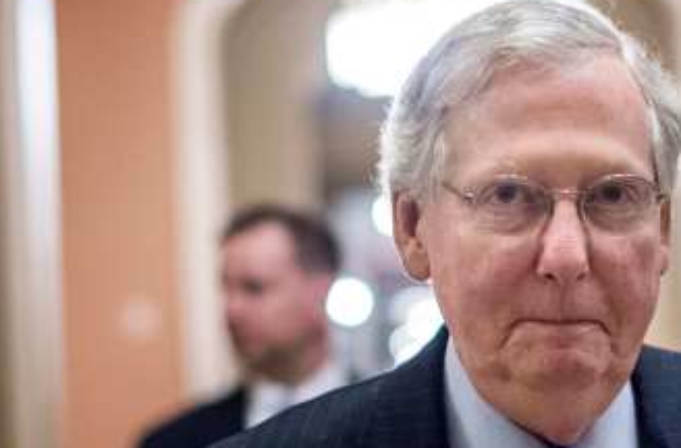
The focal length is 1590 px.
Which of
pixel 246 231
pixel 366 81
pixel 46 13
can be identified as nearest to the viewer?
pixel 246 231

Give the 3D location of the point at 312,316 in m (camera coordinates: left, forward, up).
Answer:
(0.06, 3.21, -0.19)

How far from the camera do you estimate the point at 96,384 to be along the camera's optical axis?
8.84m

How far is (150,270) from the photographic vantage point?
29.1 ft

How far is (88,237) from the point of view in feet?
29.2

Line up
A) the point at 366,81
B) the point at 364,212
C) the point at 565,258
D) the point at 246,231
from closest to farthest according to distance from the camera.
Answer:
the point at 565,258 < the point at 246,231 < the point at 366,81 < the point at 364,212

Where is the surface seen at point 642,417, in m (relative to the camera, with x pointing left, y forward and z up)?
(-0.29, 1.53, -0.19)

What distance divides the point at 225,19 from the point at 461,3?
281 centimetres

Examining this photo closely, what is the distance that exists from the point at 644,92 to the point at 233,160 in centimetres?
958

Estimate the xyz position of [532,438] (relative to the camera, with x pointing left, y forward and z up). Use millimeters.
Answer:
(-178, 1465, -200)

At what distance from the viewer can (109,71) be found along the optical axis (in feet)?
29.4

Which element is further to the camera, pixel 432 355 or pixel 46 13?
pixel 46 13

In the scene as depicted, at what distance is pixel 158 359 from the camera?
8824mm

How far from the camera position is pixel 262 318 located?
3161 millimetres

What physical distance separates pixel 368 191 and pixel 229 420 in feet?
45.4

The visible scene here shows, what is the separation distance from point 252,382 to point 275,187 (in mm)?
7736

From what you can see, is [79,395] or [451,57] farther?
[79,395]

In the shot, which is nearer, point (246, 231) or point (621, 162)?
point (621, 162)

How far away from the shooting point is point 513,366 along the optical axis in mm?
1422

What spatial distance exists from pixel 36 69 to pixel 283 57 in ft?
22.4

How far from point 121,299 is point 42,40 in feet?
15.0

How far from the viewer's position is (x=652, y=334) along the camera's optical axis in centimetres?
1089

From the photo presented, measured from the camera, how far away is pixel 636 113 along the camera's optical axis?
4.68ft
